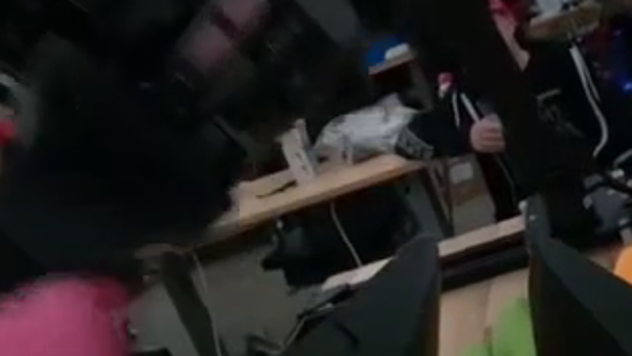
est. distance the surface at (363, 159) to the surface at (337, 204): 0.7 feet
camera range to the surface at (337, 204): 8.1 feet
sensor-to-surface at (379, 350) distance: 0.2 feet
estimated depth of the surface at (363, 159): 7.8 feet
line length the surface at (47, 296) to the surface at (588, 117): 6.8 feet
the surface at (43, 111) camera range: 0.6 feet
